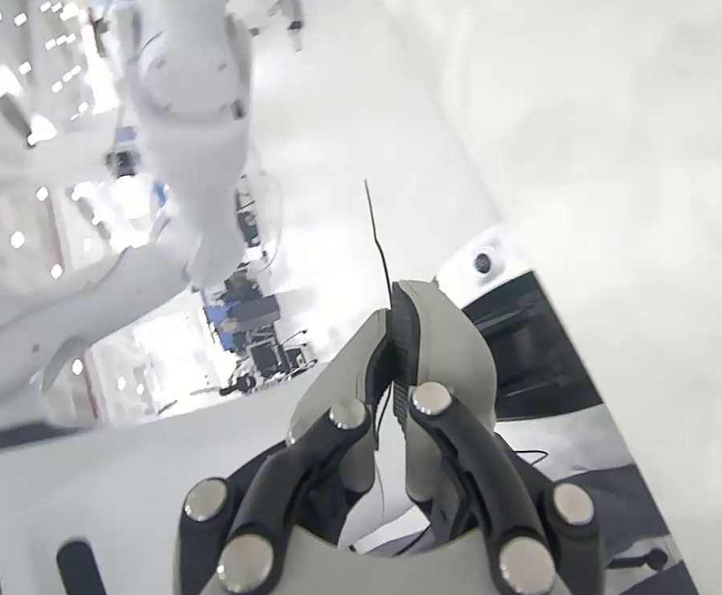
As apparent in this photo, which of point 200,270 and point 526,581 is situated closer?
point 526,581

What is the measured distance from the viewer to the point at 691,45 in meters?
0.168

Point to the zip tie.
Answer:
(378, 254)

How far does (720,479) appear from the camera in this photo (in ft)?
0.693

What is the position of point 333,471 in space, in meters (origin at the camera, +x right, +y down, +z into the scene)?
(-0.005, 0.036, 0.079)

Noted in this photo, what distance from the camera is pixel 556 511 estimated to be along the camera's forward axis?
0.212 feet

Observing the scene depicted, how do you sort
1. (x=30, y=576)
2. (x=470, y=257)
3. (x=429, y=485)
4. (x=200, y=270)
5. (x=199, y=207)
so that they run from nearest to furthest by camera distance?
1. (x=429, y=485)
2. (x=30, y=576)
3. (x=199, y=207)
4. (x=200, y=270)
5. (x=470, y=257)

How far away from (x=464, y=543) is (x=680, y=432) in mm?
261

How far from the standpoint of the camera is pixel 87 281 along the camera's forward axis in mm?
435

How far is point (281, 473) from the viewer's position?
73 millimetres

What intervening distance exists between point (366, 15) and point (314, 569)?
6.890 feet

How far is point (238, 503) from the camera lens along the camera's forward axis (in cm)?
7.3

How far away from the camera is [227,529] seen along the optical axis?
0.222 feet

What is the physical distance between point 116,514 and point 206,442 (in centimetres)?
9.4

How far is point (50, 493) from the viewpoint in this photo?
282mm

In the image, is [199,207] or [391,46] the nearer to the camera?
[199,207]

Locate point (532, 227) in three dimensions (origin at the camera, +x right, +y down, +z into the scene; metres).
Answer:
(0.141, -0.057, 0.298)

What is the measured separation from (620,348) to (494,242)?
0.573m
